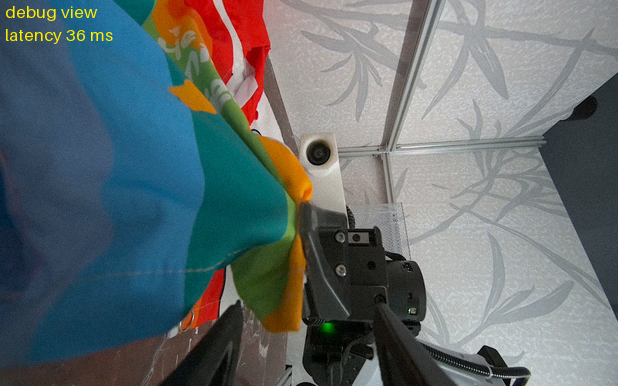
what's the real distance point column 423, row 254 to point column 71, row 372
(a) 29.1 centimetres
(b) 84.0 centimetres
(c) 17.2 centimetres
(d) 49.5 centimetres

(b)

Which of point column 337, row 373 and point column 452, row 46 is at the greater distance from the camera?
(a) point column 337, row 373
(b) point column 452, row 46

(b)

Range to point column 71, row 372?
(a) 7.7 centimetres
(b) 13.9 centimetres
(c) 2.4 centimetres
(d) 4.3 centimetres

(b)

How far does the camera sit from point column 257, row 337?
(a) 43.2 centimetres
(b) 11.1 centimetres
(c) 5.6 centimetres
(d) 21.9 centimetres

(a)

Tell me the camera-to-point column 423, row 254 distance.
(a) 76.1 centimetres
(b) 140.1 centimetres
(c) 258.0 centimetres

(a)

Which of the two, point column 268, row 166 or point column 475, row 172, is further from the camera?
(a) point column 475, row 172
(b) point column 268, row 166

(a)

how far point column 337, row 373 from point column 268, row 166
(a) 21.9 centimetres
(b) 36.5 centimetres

(a)

